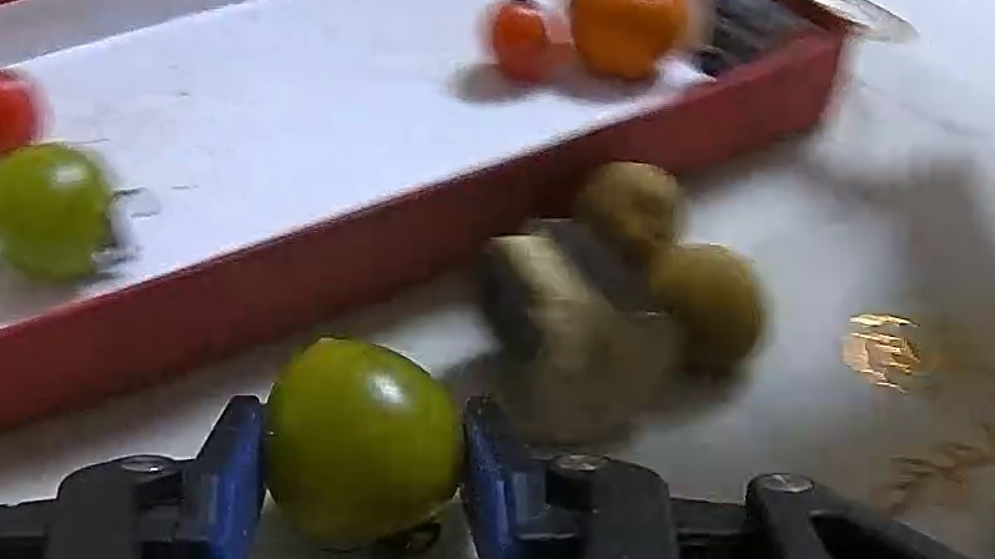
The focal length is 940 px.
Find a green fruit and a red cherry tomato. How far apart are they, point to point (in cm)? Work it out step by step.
Green fruit: at (360, 426), depth ≈ 13.5 cm
Red cherry tomato: at (6, 116), depth ≈ 26.3 cm
Offset across the image ≈ 11.9 cm
Depth offset = 26.3 - 13.5 = 12.8 cm
Total distance = √(offset across the image² + depth offset²) = √(11.9² + 12.8²) = 17.5 cm
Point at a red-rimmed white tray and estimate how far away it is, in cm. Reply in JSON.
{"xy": [284, 77], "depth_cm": 31.2}
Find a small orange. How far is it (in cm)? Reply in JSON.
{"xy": [631, 9], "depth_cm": 29.1}
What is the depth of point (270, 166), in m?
0.268
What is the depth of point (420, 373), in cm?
14.4
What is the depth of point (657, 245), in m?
0.209
